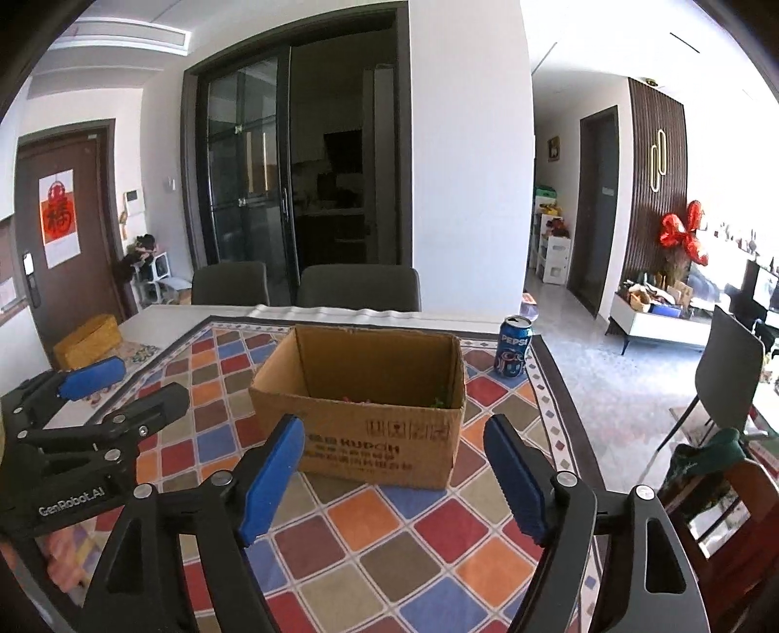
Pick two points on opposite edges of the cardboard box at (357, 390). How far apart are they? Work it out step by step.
True span ≈ 19.8 cm
Opposite edges: (349, 478), (363, 329)
Span in pixels = √((363 - 349)² + (478 - 329)²) = 150 px
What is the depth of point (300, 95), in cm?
159.0
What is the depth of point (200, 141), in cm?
140.4
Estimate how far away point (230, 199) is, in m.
1.625
